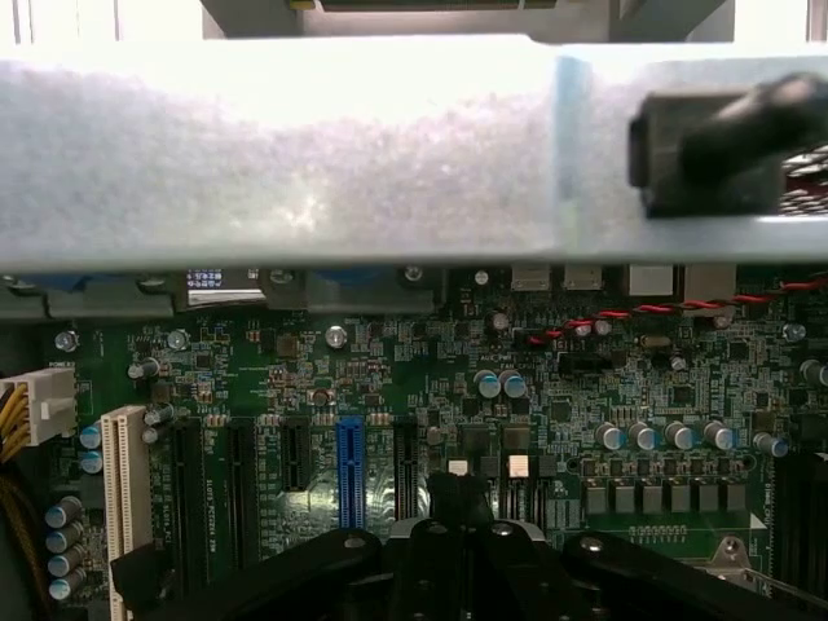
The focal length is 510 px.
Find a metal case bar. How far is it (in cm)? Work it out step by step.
Location: (285, 155)
Edge pixels: (412, 36), (415, 261)
Size in pixels = √((415 − 412)² + (261 − 36)²) = 225 px
Actual size ≈ 1.6 cm
Depth = focal length × actual size ÷ size in pixels = 510 × 1.6 ÷ 225 = 3.6 cm
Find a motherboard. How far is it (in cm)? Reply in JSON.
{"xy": [388, 375], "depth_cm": 19.1}
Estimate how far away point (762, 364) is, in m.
0.192
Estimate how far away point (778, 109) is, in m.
0.031
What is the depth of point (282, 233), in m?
0.038
